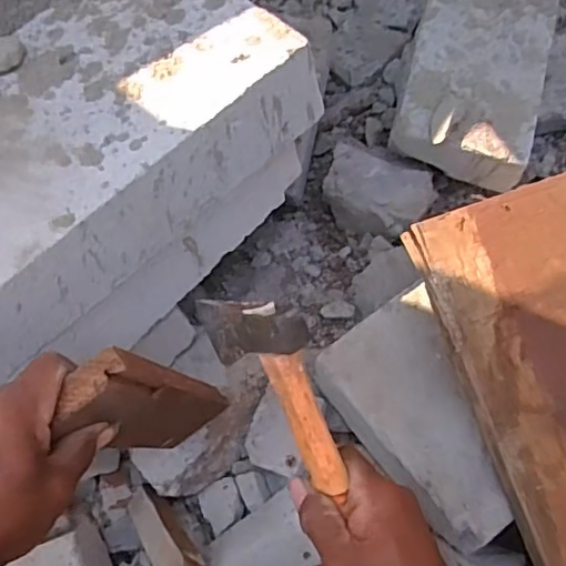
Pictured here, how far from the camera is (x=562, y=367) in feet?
1.638

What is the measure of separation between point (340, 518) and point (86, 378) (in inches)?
6.59

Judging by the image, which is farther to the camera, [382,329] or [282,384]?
[382,329]

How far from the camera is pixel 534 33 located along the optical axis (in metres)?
0.637

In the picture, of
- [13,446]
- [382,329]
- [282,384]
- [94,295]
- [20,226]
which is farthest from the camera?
[382,329]

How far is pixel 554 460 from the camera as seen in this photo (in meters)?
0.483

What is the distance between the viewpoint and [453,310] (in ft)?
1.615

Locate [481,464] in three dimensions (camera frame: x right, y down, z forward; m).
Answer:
(0.157, 0.144, 0.505)

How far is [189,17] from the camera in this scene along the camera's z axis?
50.1cm

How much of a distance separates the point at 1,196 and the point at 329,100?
45.3 cm

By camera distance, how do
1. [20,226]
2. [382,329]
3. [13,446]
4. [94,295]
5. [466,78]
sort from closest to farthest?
[13,446]
[20,226]
[94,295]
[382,329]
[466,78]

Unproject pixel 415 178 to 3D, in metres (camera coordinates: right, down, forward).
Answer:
(0.136, -0.107, 0.664)

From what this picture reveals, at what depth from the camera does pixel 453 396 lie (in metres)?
0.536

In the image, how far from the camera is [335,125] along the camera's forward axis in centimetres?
77.1

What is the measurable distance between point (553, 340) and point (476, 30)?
1.056 ft

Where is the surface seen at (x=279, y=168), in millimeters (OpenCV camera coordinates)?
(-3, -95, 545)

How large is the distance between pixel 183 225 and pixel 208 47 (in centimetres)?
12.9

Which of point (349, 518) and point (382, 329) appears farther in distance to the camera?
point (382, 329)

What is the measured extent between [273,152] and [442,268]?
0.520 ft

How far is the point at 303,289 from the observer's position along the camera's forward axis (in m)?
0.694

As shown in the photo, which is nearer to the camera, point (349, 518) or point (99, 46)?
point (349, 518)

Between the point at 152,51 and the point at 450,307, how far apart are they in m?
0.292

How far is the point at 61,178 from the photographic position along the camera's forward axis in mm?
443
